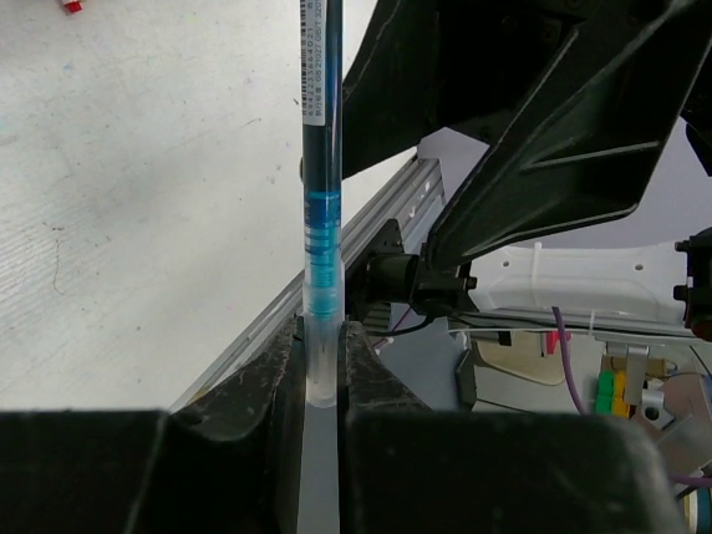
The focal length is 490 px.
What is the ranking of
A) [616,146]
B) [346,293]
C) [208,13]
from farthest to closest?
[346,293] → [208,13] → [616,146]

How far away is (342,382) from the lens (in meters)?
0.097

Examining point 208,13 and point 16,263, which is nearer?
point 16,263

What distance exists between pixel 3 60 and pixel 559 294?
475mm

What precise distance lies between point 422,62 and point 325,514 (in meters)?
0.523

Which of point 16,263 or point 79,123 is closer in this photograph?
point 16,263

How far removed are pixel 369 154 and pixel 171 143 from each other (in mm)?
229

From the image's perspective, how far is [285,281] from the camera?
0.484m

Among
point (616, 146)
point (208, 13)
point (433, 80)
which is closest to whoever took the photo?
point (616, 146)

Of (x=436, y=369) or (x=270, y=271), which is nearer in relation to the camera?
(x=270, y=271)

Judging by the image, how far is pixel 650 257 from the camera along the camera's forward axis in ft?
1.469

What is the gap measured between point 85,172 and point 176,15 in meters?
0.142

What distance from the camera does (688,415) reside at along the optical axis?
870 millimetres

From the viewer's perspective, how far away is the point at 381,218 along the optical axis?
665 mm

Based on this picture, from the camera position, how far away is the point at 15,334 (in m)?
0.266

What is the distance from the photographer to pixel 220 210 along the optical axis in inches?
15.88

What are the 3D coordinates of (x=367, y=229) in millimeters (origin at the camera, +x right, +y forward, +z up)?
(15, 630, 48)

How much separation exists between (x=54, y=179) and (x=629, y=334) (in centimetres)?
80.0

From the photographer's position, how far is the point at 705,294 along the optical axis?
409 mm

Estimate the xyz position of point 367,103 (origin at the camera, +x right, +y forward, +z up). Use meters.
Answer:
(0.004, 0.169, 0.056)

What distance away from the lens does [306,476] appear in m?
0.106

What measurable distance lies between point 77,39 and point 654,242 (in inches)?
30.26

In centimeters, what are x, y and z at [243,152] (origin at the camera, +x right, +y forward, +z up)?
(-9.8, 42.4, 9.9)
